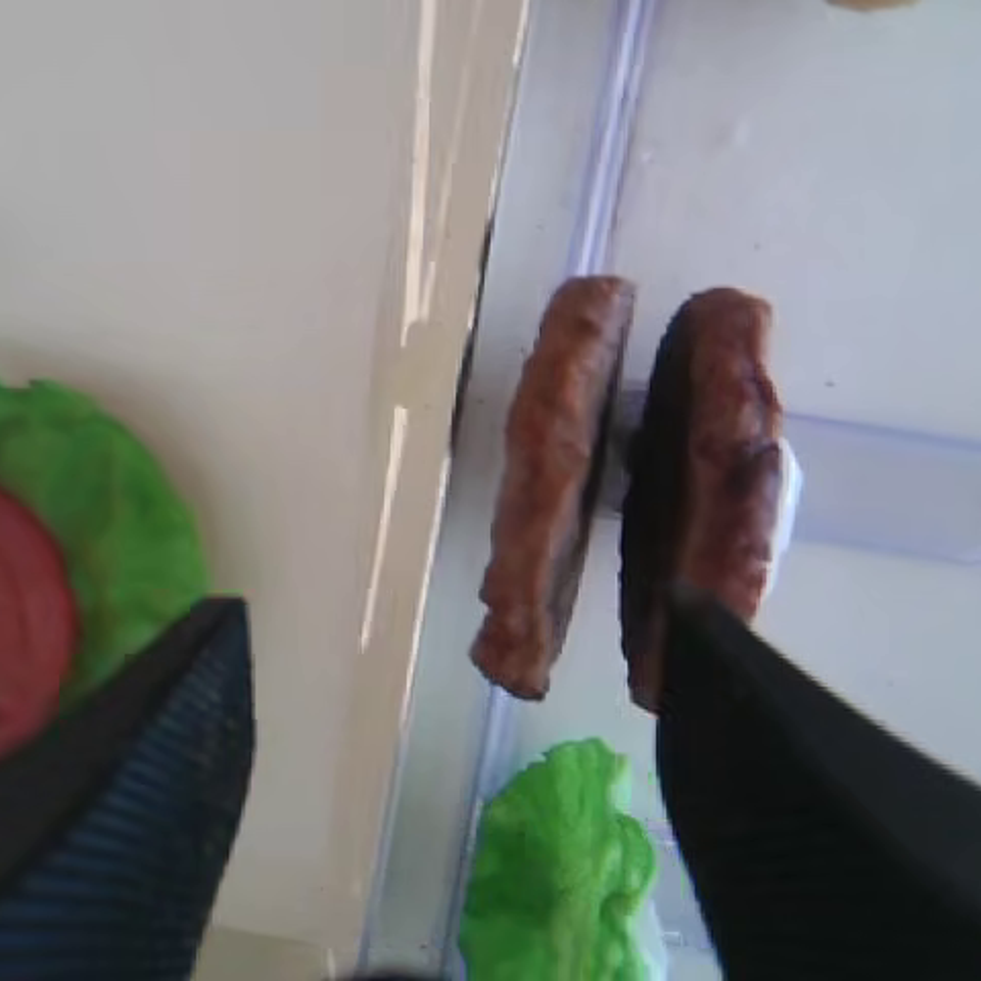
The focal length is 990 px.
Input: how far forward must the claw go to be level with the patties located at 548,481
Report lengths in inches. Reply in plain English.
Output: The forward distance from the fingertips along the approach axis to the patties located at 548,481 is 2.3 in.
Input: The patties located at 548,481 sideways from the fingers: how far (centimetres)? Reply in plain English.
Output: For the fingers to line up with the patties located at 548,481, the hand should shift 1.7 cm right.
